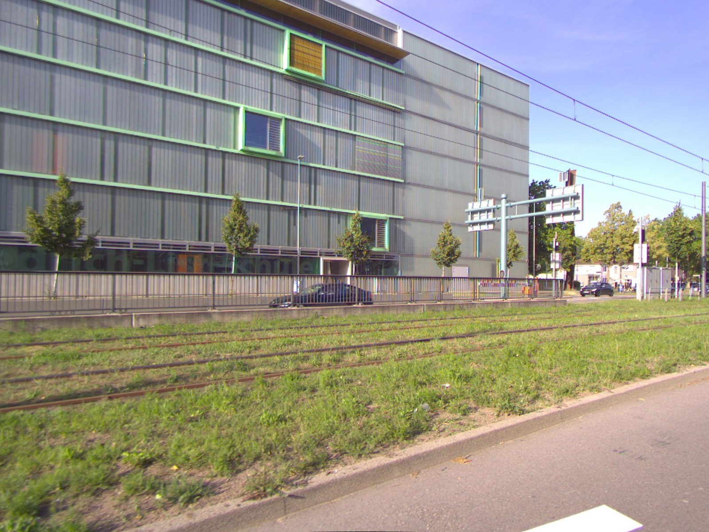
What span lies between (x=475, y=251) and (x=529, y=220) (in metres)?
16.5

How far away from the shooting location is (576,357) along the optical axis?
645 centimetres

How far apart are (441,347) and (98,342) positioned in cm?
660

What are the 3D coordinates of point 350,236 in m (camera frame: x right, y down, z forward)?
(-0.32, -2.26, 35.41)

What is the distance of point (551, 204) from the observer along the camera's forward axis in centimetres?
2993

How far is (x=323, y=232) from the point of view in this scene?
131 ft

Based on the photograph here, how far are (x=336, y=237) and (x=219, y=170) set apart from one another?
34.5 feet

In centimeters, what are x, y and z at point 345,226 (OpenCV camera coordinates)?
(-71, -302, 3512)

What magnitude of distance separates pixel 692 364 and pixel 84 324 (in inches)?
470

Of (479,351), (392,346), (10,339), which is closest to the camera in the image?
(479,351)

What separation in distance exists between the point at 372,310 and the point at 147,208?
23464 mm

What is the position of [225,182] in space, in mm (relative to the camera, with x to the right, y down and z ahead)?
(-10210, -6315, 34932)

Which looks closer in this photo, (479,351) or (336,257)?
(479,351)

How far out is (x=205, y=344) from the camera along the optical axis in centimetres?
802

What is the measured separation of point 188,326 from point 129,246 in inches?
939

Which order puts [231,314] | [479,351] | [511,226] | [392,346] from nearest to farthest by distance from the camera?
1. [479,351]
2. [392,346]
3. [231,314]
4. [511,226]

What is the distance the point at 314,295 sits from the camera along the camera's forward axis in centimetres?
1429

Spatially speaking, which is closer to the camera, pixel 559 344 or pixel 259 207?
pixel 559 344

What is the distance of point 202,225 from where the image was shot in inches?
1336

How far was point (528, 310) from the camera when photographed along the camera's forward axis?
16.3 m

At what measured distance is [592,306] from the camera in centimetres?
1863

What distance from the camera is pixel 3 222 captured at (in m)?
27.3

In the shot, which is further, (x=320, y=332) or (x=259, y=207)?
(x=259, y=207)
